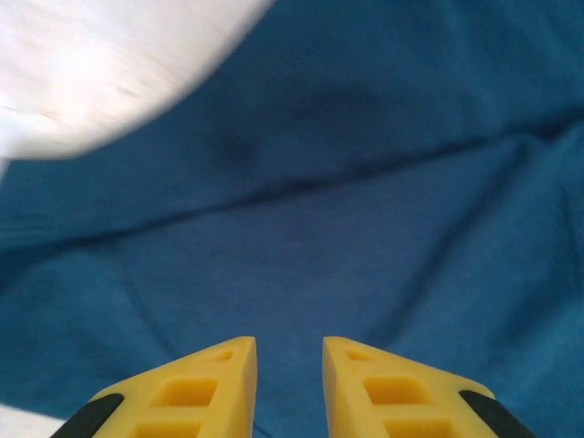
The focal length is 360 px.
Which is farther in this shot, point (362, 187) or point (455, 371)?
point (455, 371)

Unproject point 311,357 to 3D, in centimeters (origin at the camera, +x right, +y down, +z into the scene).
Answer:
(1.1, 6.1, 15.8)

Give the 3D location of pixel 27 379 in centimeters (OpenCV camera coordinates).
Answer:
(-10.7, 6.6, 14.7)

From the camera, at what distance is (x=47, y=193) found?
12.8cm

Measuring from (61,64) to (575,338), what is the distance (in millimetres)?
241

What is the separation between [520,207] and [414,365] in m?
0.10

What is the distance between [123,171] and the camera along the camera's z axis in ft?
0.42

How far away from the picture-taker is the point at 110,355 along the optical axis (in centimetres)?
14.8

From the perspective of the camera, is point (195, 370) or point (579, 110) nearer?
point (195, 370)

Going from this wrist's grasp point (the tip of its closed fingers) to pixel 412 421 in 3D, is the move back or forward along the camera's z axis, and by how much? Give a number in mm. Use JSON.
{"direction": "back", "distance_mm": 35}

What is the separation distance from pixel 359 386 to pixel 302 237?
80 millimetres

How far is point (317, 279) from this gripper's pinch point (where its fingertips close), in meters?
0.06

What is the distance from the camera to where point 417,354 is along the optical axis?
0.532 feet

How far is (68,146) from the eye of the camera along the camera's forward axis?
0.12 metres

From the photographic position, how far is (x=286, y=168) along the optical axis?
0.437 ft

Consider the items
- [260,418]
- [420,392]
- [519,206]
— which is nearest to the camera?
[420,392]

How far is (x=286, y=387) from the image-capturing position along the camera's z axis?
0.521ft

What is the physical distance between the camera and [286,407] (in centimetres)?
16.1

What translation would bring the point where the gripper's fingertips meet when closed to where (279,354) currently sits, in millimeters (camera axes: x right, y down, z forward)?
(-4, 23, 63)

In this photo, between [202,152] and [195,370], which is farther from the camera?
[202,152]

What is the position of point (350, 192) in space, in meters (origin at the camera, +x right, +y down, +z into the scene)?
(0.025, -0.011, 0.139)

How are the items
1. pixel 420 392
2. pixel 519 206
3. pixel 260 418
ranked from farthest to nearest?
pixel 260 418 → pixel 519 206 → pixel 420 392

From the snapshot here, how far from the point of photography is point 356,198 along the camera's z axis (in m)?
0.14

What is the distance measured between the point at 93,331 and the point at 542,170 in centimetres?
19.1

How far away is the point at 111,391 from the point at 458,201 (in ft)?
0.44

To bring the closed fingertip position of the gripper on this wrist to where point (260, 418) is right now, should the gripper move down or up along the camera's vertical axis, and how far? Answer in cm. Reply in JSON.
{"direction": "down", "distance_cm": 5.7}

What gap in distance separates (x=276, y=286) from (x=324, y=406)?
6.7 cm
